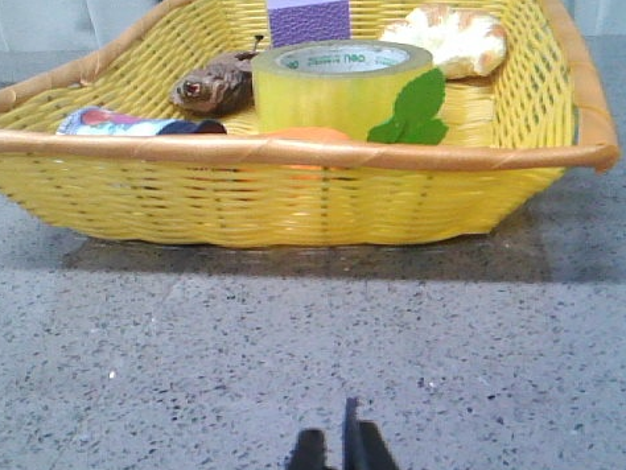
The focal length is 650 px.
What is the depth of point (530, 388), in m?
0.22
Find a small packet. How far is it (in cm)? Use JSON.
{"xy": [127, 124], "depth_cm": 30.9}
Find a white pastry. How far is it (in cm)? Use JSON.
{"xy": [451, 38], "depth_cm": 47.2}
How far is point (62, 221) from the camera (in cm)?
30.9
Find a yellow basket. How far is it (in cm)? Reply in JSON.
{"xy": [305, 196], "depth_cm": 26.9}
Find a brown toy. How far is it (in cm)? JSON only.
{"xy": [214, 86], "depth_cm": 45.1}
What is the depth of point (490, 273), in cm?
28.4
